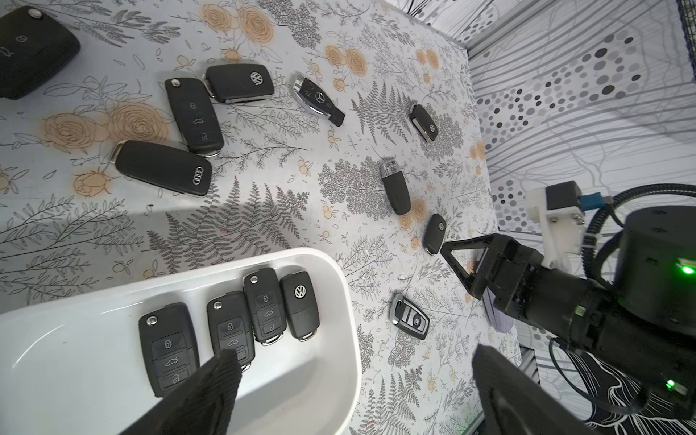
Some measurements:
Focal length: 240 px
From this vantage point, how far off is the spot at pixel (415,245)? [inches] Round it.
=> 16 in.
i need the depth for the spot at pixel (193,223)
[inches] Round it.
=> 9 in.
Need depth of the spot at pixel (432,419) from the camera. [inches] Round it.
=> 15 in.
